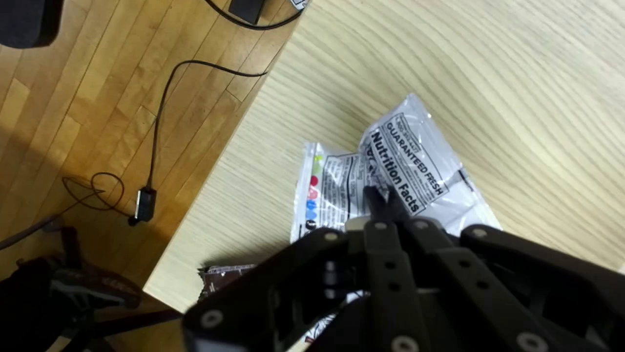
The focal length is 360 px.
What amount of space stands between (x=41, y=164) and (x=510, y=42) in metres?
1.420

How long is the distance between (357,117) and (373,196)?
0.324 feet

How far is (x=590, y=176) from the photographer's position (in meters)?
0.240

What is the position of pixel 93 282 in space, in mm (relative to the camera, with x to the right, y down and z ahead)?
(-767, 369, 1241)

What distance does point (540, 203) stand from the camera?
9.88 inches

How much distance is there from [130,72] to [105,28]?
125 millimetres

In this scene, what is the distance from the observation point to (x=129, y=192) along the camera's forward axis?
46.49 inches

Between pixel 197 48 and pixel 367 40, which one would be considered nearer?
pixel 367 40

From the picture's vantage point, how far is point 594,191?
24.3cm

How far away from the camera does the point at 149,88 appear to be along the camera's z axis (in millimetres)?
1030

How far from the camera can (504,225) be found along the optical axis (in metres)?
0.260

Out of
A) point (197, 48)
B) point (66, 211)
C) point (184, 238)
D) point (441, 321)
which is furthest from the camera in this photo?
point (66, 211)

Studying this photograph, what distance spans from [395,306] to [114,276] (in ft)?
4.968

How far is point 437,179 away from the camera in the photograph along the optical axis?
156mm

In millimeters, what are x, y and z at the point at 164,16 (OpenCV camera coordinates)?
(-398, -422, 947)

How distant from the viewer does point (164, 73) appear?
3.302 ft

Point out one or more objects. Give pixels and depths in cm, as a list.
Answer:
- packet [425, 168]: 15.8 cm

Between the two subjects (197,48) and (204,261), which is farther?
(197,48)
